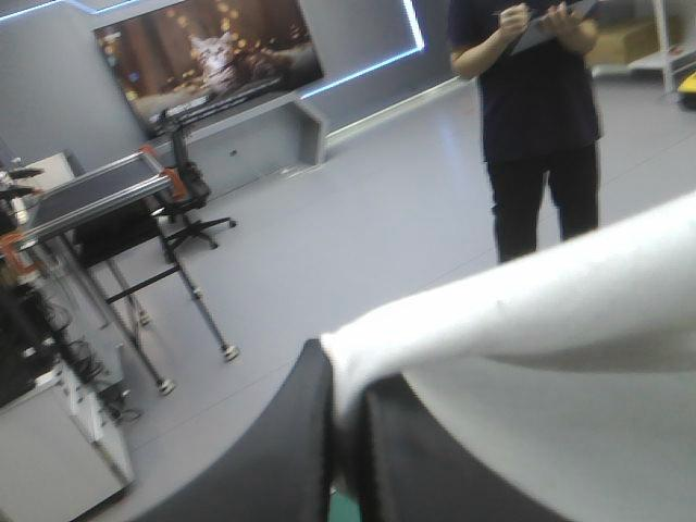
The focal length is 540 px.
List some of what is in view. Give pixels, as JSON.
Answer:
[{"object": "T-shirt", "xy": [545, 369]}]

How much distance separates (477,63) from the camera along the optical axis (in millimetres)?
1502

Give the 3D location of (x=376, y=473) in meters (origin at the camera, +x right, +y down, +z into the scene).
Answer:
(0.004, 0.031, 0.070)

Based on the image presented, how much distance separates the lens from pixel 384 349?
0.102 metres

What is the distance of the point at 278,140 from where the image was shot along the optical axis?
507.4 cm

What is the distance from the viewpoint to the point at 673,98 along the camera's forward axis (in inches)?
154.41

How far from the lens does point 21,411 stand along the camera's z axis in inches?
73.61

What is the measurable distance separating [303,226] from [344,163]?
4.098 feet

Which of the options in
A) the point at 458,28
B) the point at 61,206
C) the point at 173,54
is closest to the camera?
the point at 458,28

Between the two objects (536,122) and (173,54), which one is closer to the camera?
(536,122)

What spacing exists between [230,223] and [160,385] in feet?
6.497

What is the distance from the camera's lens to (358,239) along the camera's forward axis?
3.530 m

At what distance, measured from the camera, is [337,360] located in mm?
103

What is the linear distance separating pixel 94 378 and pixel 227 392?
691mm

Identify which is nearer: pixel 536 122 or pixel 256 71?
pixel 536 122

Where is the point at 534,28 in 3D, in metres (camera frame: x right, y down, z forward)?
(0.485, -0.524, 1.380)

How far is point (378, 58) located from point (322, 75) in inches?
25.46

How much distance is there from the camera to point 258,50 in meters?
4.622
